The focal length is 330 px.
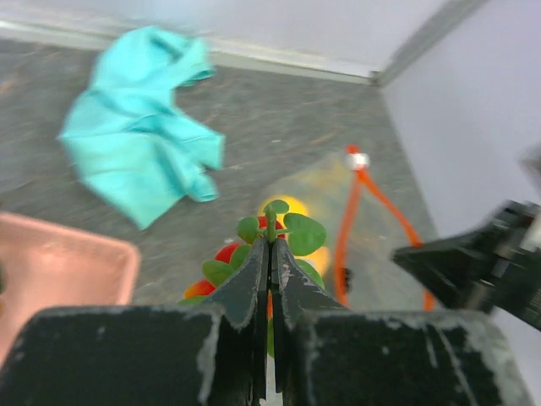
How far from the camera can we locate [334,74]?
2.581ft

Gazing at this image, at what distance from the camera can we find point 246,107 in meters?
0.612

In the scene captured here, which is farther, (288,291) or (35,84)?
(35,84)

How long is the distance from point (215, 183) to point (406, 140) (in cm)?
54.5

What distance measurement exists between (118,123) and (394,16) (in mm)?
613

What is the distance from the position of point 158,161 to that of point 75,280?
17.6cm

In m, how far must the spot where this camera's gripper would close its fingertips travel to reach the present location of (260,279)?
0.052

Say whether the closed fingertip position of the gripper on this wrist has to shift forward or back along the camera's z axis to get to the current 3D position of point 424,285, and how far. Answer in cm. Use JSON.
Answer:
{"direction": "forward", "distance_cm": 16.9}

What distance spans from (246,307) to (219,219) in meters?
0.436

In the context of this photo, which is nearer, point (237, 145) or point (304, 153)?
point (237, 145)

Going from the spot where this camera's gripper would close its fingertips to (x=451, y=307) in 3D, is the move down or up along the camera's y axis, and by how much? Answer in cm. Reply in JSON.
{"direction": "down", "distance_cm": 7.6}

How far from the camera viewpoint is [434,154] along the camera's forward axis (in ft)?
2.586

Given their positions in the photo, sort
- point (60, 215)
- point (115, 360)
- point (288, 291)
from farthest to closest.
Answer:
point (60, 215) → point (288, 291) → point (115, 360)

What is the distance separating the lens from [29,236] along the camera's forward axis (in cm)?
34.2

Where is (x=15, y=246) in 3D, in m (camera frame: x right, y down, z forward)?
(-0.294, 0.050, 0.369)

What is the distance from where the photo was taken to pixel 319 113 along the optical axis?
707 mm

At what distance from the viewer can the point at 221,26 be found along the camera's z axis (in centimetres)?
59.7

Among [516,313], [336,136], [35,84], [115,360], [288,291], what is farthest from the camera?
[336,136]

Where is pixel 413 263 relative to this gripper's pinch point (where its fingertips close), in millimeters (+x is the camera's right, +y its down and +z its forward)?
(137, 40, 171)

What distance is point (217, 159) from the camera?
0.507m

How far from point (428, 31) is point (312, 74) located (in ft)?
0.954

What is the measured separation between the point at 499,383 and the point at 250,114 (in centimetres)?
61.3

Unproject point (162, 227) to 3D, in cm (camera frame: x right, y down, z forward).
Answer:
(-15.8, 3.6, 45.9)

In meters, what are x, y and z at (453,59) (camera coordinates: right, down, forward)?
(0.399, -0.320, 0.733)

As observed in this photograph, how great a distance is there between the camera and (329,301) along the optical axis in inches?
3.20

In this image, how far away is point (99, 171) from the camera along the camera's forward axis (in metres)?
0.401

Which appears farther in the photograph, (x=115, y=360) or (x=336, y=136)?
(x=336, y=136)
